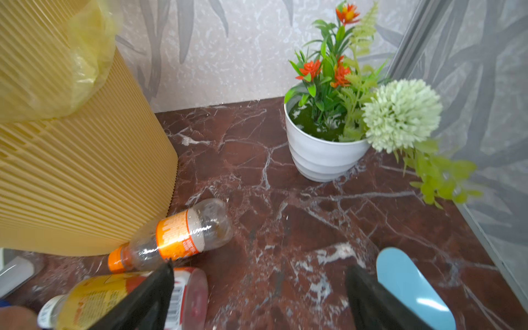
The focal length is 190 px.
[request] On the image's horizontal axis, does the yellow-and-red bottle at (94, 297) fall left or right of the orange-label bottle at (176, 237)?
[reply] left
[request] Considering only vertical motion in the image, which direction moves the gripper toward the yellow-and-red bottle at (94, 297)?
[reply] down
[request] With respect to the yellow-and-red bottle at (94, 297), does the orange-label bottle at (176, 237) appear down or up in the frame?
[reply] up
